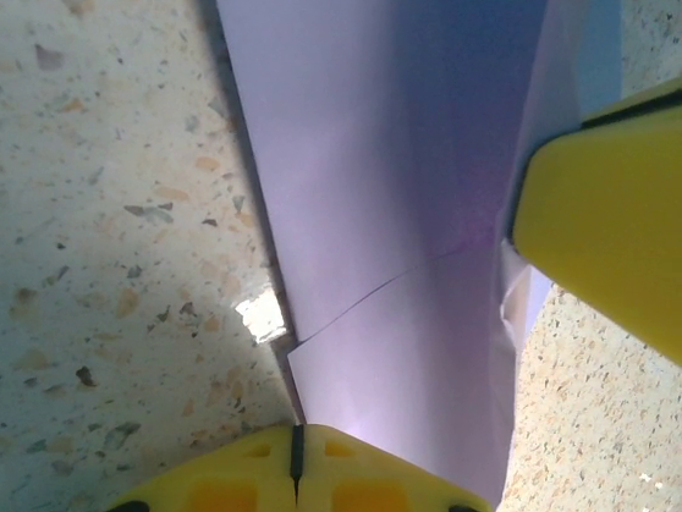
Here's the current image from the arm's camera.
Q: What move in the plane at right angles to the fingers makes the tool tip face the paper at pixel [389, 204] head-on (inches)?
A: 1 to the right / 2 up
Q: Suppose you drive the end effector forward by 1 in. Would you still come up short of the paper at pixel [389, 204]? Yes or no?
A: no
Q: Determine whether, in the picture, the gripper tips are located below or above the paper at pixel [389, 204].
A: below
